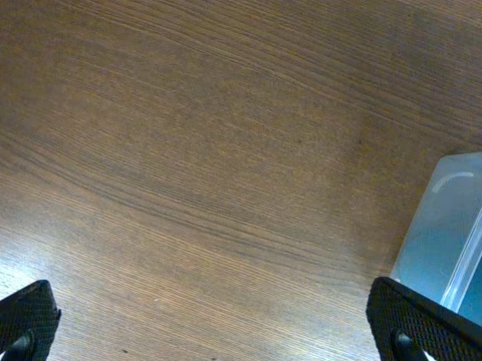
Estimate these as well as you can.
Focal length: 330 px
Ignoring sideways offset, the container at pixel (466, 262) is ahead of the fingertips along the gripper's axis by 87 mm.
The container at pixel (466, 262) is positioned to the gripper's right.
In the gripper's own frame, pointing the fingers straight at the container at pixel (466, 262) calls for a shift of 157 mm to the right and 61 mm down.
